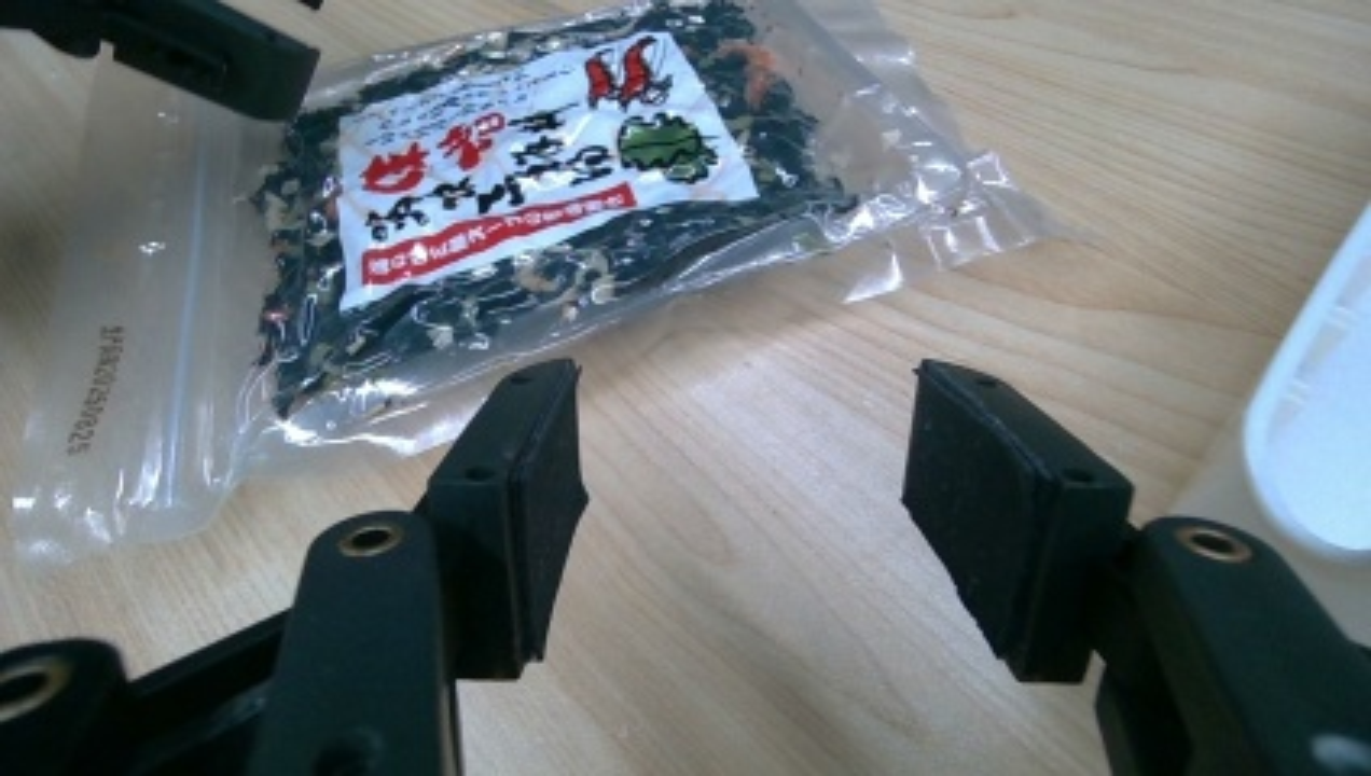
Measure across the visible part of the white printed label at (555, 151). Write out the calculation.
True size ≈ 11.7 cm
Edge pixels: (341, 210), (715, 108)
Size in pixels = sqrt((715 - 341)^2 + (210 - 108)^2) = 388 px
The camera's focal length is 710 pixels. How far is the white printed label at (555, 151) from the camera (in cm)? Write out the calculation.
Distance from the camera = focal length * true size / size in pixels = 710 * 11.7 / 388 = 21.4 cm
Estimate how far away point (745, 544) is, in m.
0.155
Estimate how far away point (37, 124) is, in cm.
27.6
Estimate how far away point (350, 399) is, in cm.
18.1
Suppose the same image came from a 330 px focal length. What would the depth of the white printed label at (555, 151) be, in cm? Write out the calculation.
Distance from the camera = focal length * true size / size in pixels = 330 * 11.7 / 388 = 10.0 cm
